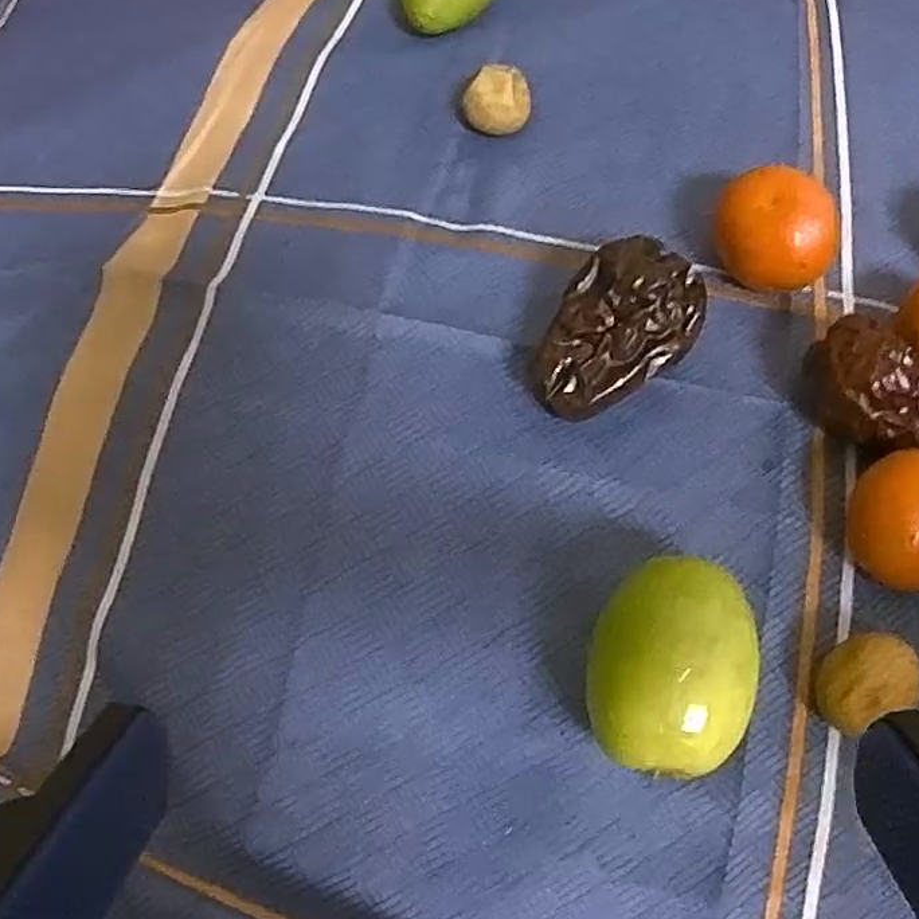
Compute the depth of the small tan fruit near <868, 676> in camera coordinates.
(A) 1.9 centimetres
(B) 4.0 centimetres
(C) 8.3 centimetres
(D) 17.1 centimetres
D
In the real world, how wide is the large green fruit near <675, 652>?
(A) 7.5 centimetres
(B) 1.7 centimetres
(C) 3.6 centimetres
C
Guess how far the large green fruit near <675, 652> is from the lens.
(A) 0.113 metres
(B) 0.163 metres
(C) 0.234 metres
B
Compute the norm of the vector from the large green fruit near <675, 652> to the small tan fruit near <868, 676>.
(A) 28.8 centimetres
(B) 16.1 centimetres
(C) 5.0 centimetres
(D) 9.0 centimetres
C
